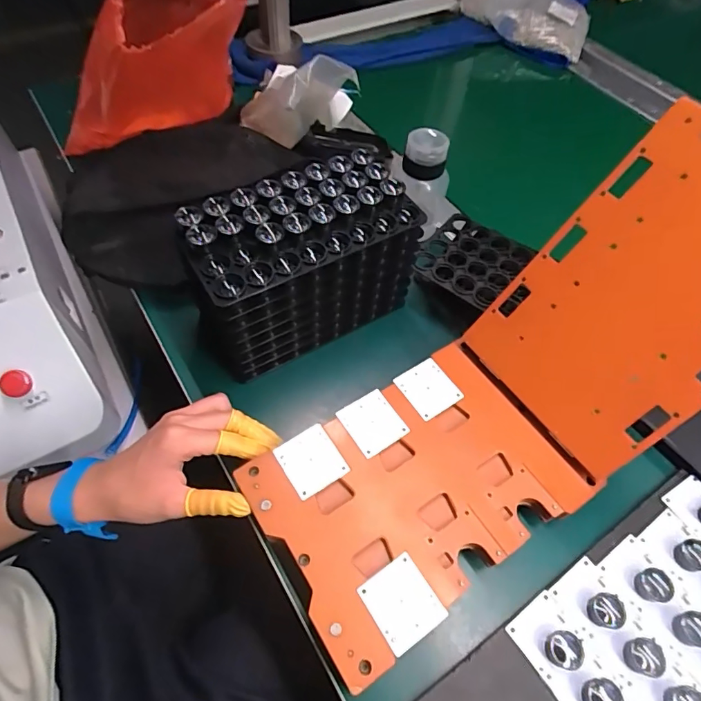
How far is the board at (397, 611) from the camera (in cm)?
31.5
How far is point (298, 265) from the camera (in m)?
0.376
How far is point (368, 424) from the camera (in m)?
0.384
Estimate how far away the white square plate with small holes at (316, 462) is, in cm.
36.7
